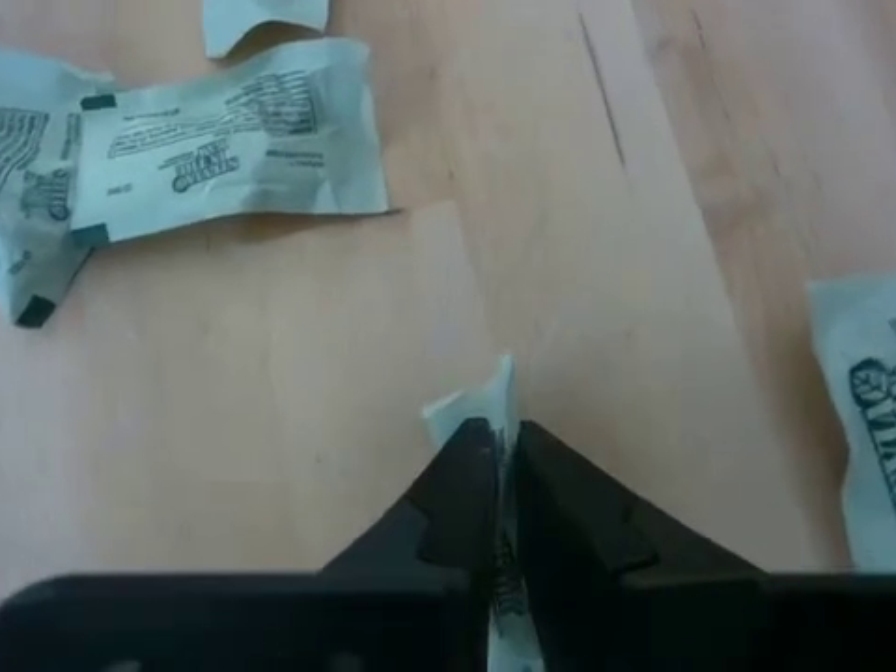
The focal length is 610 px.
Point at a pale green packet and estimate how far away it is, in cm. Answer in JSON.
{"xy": [245, 140], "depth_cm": 11.1}
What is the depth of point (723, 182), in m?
0.118
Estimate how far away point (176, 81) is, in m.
0.124
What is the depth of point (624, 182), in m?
0.119
